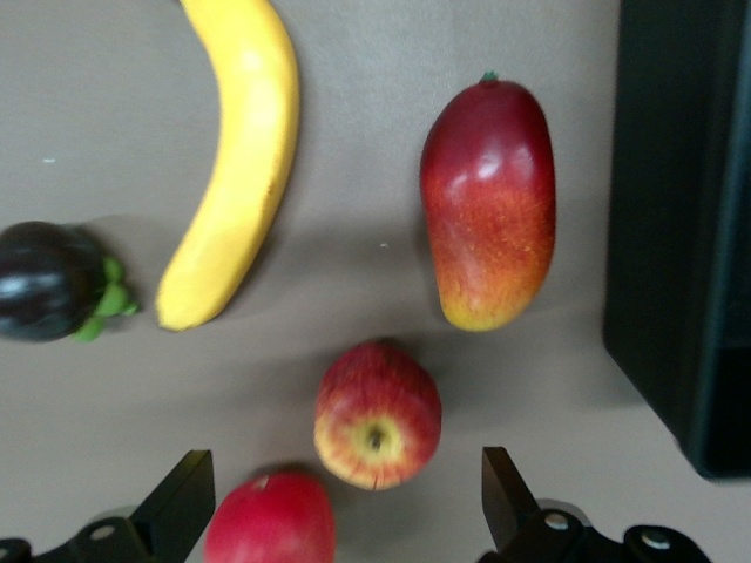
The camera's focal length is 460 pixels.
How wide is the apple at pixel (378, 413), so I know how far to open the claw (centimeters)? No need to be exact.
About 6 centimeters
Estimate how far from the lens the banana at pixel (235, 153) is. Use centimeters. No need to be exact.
About 21 centimeters
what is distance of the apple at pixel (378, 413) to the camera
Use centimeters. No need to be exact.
About 23 centimeters
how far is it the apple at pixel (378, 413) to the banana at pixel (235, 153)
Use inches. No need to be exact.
About 6 inches
